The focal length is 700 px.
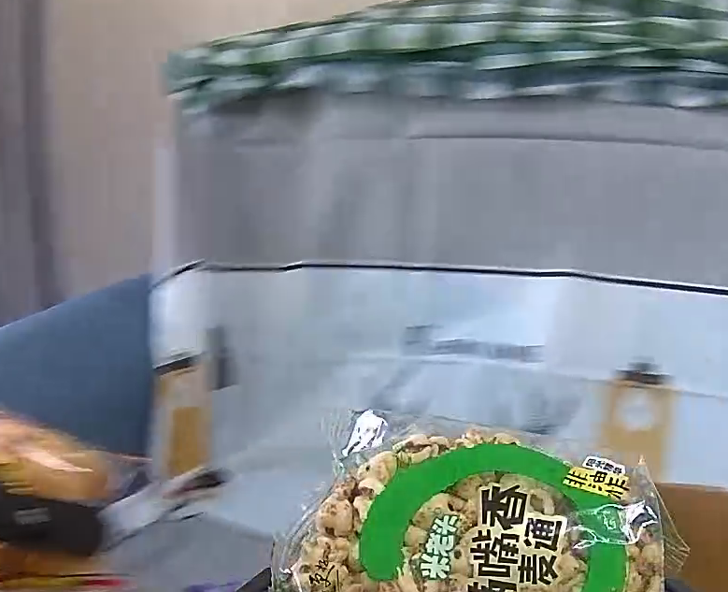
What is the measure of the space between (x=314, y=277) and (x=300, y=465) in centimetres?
18.4

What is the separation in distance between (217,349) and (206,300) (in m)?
0.050

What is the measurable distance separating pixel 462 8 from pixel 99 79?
0.604 meters

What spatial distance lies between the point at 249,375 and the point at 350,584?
616mm

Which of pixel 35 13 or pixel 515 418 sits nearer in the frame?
pixel 515 418

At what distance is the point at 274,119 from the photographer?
2.367 ft

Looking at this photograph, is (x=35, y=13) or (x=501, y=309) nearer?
(x=501, y=309)

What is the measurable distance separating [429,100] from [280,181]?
17.1cm

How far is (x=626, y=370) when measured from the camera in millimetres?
579

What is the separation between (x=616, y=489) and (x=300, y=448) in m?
0.568

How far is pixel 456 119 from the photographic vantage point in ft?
2.137

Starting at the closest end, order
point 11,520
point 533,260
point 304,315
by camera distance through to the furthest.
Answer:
1. point 11,520
2. point 533,260
3. point 304,315

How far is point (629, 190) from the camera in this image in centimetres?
59.1

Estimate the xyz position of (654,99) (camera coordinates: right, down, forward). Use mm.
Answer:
(253, -186, 577)

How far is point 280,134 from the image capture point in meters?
0.720

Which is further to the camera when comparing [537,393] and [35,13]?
[35,13]

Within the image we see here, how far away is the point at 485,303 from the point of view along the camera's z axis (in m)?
0.636

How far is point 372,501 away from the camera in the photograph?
0.120 meters

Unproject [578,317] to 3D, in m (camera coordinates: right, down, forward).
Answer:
(0.189, 0.017, 0.601)

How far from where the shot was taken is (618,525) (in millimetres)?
111

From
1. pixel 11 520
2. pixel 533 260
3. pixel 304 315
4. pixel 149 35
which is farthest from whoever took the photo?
pixel 149 35

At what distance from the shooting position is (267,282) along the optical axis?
71.4 centimetres

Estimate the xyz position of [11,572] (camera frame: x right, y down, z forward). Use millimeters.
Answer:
(-133, 93, 218)
